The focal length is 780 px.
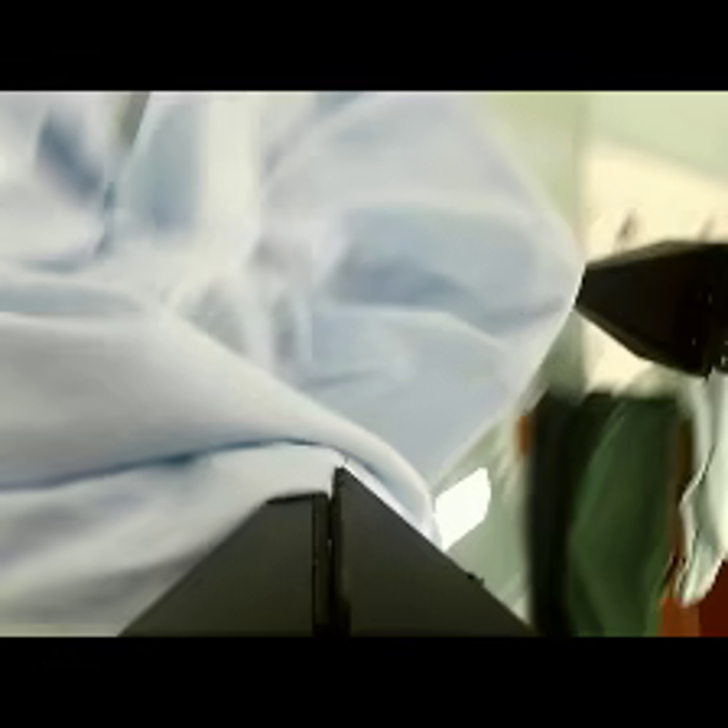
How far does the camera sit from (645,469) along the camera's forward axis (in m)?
0.753

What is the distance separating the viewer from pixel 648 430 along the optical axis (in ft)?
2.449

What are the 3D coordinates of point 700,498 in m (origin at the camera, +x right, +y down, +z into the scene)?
(0.369, 0.125, 0.798)

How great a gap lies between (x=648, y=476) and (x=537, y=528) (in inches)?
5.35

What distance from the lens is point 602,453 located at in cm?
71.0

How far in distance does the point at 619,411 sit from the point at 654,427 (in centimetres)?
6.2

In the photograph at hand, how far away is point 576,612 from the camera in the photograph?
73.9 centimetres

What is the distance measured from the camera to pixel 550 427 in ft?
2.350

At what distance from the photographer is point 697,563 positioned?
0.830 m

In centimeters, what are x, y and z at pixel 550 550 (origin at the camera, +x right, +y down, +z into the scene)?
(19.5, 16.1, 72.1)

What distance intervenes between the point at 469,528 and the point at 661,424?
264mm

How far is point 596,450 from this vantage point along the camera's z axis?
700mm

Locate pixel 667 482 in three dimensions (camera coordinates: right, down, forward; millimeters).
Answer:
(327, 105, 776)

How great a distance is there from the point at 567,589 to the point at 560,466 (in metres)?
0.117

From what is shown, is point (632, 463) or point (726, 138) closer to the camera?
point (632, 463)

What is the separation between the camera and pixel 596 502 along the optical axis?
0.720 metres

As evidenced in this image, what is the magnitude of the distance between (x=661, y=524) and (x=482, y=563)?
25.5cm

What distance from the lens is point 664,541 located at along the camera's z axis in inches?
31.05

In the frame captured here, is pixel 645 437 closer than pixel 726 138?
Yes

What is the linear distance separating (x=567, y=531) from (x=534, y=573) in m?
0.049
